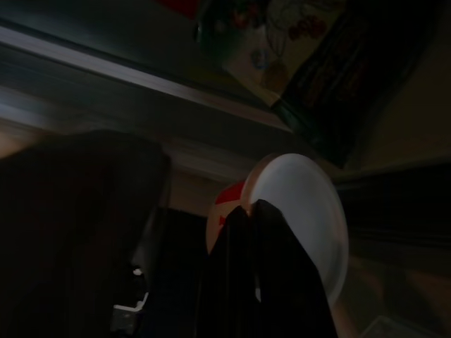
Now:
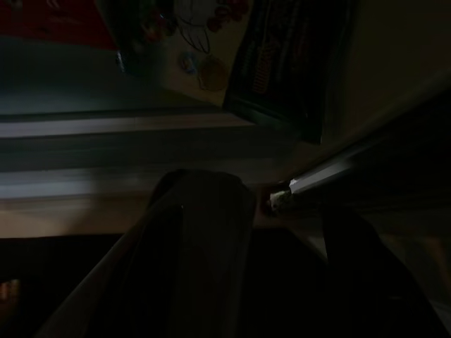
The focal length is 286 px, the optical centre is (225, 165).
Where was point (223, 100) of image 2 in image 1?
moved
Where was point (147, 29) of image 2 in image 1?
moved
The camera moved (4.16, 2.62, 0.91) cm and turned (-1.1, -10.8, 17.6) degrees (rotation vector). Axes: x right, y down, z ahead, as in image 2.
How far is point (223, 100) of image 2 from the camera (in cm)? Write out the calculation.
Match in image 1: it moved, so can't triangulate
Depth ≈ 19.1 cm
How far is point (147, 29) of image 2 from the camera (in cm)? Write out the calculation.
Match in image 1: it moved, so can't triangulate
Depth ≈ 16.7 cm
